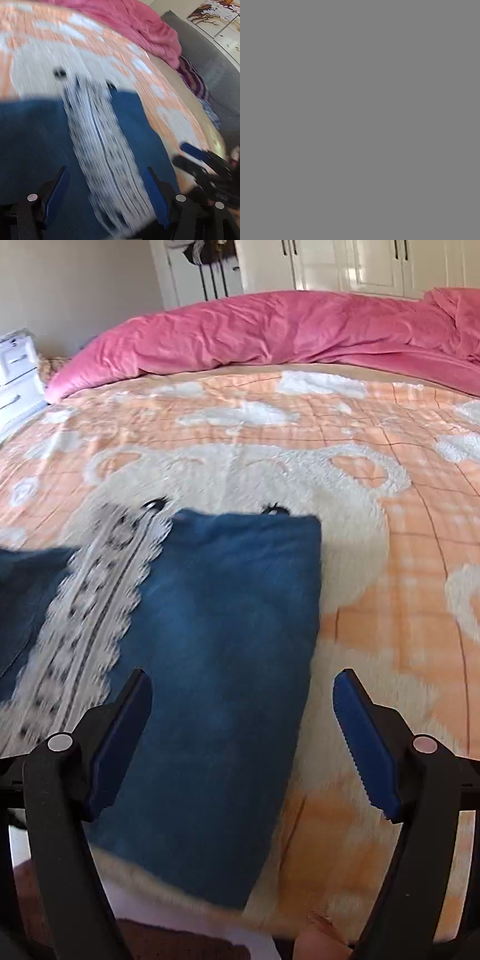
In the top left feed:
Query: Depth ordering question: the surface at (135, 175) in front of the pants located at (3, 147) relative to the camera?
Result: No.
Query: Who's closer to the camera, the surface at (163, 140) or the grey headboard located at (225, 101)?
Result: The surface at (163, 140).
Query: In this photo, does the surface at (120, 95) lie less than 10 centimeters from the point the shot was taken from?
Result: No.
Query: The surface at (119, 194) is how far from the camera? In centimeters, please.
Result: Close to 15.1 centimeters.
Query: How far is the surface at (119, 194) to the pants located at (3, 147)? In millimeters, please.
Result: Roughly 134 millimeters in a straight line.
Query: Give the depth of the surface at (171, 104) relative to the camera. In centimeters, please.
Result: Estimated at 49.4 centimeters.
